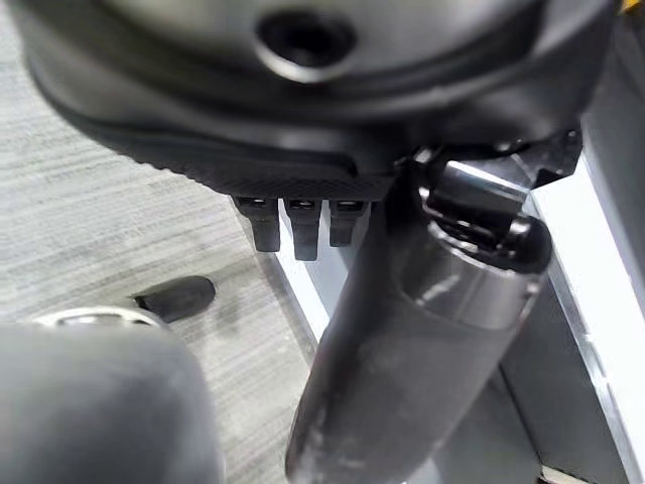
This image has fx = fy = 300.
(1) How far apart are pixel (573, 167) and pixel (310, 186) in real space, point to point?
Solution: About 5.6 cm
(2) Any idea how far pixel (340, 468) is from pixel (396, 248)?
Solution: About 6.6 cm
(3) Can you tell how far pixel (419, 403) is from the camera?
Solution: About 7.3 cm
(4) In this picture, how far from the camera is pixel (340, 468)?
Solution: About 8.6 cm
